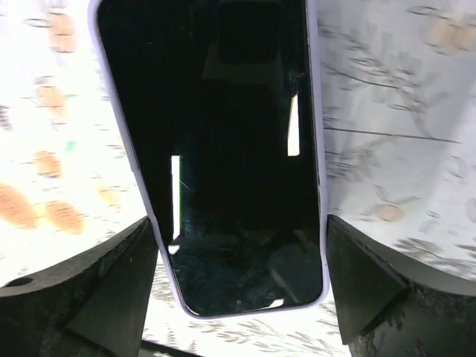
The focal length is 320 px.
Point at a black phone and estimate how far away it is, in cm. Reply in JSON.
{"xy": [208, 61], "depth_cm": 10.7}
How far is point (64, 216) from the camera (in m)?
0.203
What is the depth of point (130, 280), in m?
0.107
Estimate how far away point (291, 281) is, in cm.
14.9
